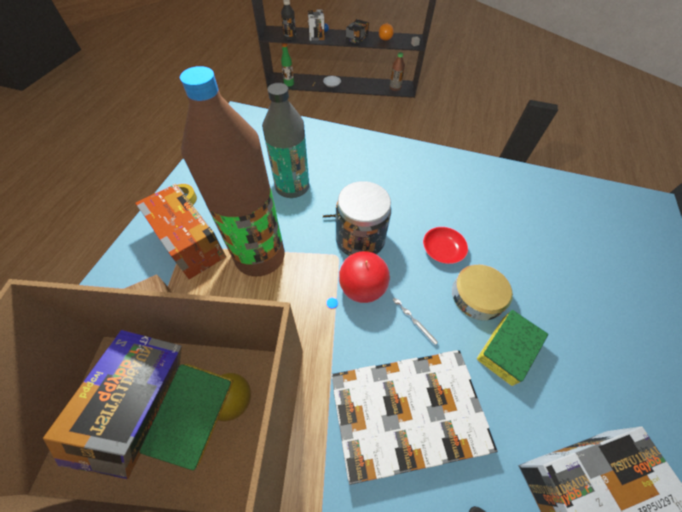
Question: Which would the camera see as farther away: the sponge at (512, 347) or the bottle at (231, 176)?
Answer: the sponge

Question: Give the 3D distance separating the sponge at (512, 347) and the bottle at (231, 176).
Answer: around 16.9 inches

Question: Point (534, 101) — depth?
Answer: around 48.2 inches

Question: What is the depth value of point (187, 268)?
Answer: around 20.7 inches

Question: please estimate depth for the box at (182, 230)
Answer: around 20.1 inches

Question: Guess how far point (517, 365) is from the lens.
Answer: around 17.7 inches

